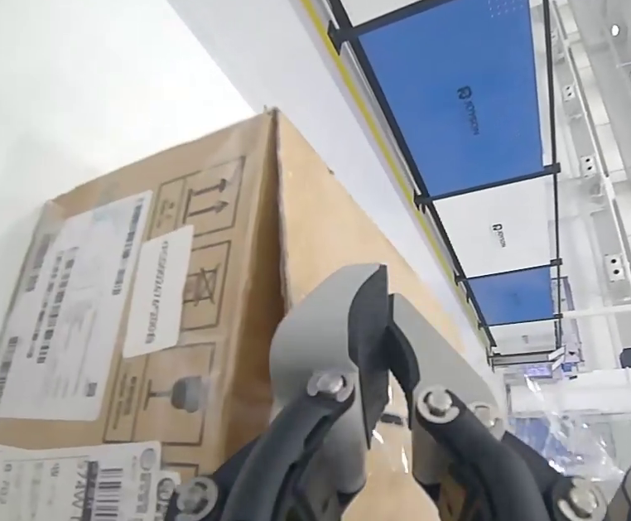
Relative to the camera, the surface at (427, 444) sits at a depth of 7.8 centimeters.
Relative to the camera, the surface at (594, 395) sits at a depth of 433.2 centimeters.
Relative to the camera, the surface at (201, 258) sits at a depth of 15.7 centimeters.
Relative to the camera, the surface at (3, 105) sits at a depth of 24.7 centimeters.
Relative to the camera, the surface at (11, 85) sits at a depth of 25.1 centimeters.
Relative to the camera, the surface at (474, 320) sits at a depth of 487.3 centimeters.
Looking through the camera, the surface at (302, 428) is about 8.0 centimeters away.
